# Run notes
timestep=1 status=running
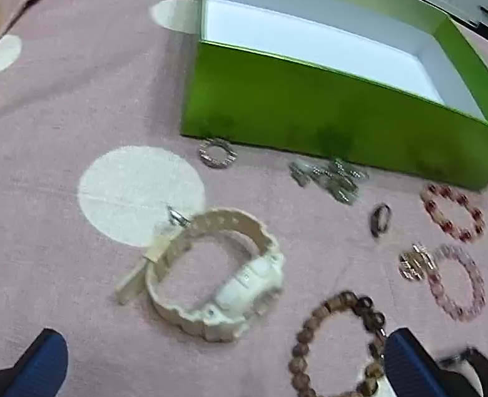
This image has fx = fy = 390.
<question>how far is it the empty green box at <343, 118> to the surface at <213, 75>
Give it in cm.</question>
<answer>9</answer>
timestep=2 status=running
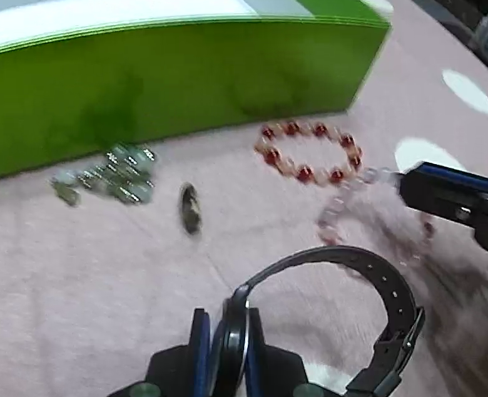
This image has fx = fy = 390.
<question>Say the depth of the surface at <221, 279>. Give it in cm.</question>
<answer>16</answer>
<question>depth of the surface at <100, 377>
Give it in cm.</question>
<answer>13</answer>
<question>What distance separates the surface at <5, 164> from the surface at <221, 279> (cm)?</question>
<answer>12</answer>
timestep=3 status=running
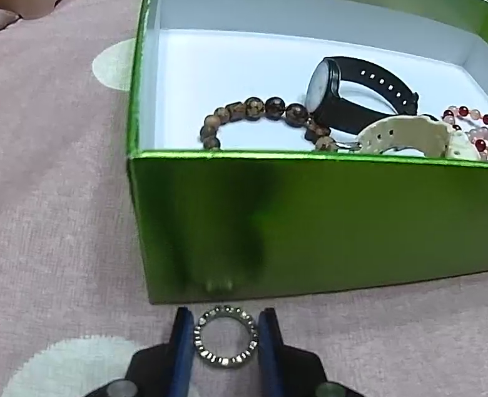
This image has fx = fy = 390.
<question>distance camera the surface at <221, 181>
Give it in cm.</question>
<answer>8</answer>
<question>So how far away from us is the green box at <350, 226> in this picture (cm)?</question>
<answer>10</answer>
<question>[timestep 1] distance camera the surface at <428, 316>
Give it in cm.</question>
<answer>22</answer>
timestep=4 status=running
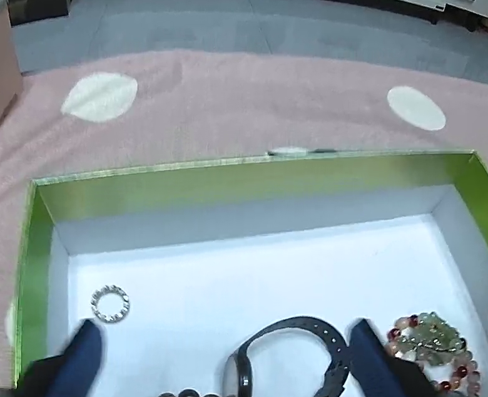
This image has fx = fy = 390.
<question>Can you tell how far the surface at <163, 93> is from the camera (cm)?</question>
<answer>33</answer>
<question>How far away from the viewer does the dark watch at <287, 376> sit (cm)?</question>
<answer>20</answer>
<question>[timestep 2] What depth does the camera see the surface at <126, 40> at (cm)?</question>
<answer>14</answer>
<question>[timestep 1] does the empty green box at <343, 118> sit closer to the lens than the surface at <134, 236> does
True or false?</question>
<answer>False.</answer>
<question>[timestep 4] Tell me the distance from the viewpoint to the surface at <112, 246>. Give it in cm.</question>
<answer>22</answer>
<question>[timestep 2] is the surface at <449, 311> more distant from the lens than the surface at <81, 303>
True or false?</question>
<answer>True.</answer>
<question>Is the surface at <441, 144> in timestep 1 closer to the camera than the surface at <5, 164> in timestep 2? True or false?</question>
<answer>False.</answer>
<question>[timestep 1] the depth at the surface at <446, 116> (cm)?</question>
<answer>23</answer>
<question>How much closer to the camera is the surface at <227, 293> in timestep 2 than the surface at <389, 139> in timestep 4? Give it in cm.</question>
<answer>18</answer>
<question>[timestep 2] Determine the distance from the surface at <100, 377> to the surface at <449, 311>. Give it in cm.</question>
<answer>17</answer>
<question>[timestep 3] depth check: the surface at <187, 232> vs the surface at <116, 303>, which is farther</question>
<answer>surface at <116, 303></answer>
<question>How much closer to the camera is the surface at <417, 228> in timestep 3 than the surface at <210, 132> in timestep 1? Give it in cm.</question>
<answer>13</answer>
